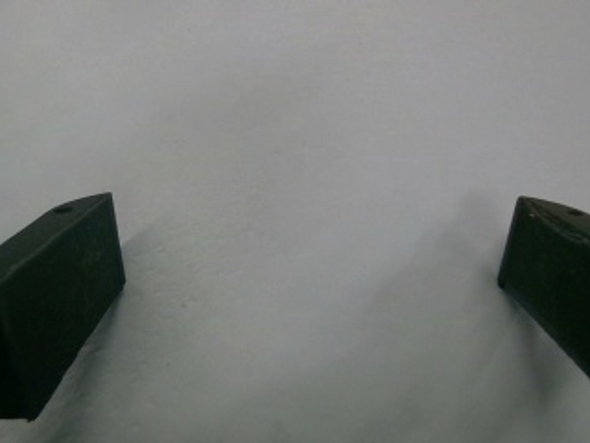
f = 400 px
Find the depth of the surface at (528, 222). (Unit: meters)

About 0.080 m from the camera.

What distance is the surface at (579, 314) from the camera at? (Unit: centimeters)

The depth is 6.8 cm.

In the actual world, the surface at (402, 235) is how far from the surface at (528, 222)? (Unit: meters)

Just about 0.031 m.

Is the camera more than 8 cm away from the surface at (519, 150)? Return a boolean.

true

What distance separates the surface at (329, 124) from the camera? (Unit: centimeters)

I'd say 11.8 cm.

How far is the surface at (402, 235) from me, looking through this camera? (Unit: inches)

That's 4.1 in.

